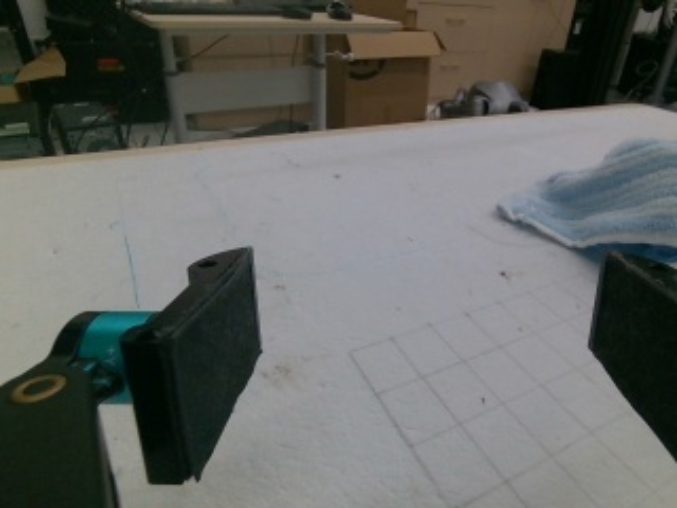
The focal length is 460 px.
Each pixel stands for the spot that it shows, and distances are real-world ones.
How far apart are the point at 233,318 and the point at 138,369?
0.023 meters

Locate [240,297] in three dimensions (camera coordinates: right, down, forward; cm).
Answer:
(-1.9, 0.8, 9.2)

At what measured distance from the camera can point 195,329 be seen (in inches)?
2.89

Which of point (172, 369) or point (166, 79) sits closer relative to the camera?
point (172, 369)

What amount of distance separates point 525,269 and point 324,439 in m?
0.147

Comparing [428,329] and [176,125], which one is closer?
[428,329]

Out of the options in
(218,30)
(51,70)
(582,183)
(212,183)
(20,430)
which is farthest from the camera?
(51,70)

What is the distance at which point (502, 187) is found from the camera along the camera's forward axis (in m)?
0.337

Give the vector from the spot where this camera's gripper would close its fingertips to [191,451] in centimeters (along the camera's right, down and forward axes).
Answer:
(-4.3, 2.3, -4.0)

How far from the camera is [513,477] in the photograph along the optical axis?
0.136m

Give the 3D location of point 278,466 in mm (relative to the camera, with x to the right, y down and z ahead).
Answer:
(-18, 64, 139)

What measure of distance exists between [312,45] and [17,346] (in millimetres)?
1778

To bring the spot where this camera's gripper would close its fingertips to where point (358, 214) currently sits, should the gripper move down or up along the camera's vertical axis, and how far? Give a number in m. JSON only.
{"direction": "up", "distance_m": 0.031}

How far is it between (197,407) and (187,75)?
5.893 feet

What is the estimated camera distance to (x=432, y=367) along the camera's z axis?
0.579 feet

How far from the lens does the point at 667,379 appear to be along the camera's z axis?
0.072 metres

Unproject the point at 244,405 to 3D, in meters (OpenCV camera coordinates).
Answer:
(-0.032, 0.052, 0.160)

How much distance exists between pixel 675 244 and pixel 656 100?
3.563 m

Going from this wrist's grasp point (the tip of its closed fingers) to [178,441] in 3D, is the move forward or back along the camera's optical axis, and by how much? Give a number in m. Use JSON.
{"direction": "back", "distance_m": 0.042}

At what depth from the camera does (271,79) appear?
5.904 feet

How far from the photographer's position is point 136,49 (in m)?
2.215

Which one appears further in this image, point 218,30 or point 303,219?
point 218,30

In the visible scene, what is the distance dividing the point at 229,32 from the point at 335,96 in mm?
1110

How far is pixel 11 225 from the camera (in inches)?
10.43

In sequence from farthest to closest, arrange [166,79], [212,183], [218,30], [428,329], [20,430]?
[166,79] > [218,30] > [212,183] > [428,329] > [20,430]

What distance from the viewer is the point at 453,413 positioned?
15.7cm

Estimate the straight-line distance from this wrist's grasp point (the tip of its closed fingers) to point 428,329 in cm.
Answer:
9.0
